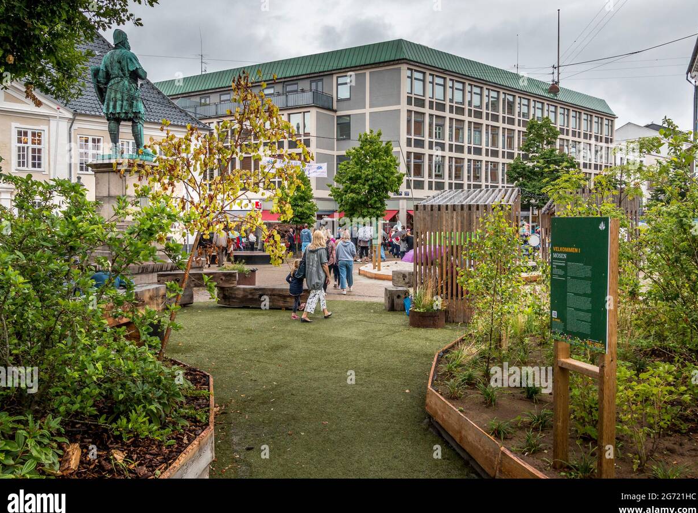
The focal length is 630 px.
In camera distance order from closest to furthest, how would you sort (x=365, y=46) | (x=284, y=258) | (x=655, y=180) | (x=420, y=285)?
(x=655, y=180), (x=284, y=258), (x=420, y=285), (x=365, y=46)

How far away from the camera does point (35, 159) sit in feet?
110

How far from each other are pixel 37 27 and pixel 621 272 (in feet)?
24.1

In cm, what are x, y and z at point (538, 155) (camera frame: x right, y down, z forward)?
(1482, -789, 4957)

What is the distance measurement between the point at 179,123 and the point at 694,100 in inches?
1386

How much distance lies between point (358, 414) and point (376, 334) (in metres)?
4.44

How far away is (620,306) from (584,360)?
72.3 inches

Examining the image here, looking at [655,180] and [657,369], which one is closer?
[657,369]

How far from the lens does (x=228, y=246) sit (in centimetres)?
657

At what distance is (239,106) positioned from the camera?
665 cm

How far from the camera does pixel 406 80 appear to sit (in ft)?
164

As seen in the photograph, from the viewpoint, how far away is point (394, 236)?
34.4m

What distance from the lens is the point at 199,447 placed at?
178 inches

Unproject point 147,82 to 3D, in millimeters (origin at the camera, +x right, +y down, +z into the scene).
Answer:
(-12302, -10589, 38693)

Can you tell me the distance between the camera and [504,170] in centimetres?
6385

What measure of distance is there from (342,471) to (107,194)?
10.8 meters

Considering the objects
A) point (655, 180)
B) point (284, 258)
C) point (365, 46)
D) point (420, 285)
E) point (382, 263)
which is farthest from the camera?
point (365, 46)

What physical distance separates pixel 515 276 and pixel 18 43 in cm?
656

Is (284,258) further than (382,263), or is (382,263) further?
(382,263)

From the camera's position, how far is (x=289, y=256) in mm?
29279

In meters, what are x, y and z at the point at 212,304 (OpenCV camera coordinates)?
(-3.16, 1.11, 14.70)

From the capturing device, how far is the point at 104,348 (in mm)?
4247

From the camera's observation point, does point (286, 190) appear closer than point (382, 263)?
Yes
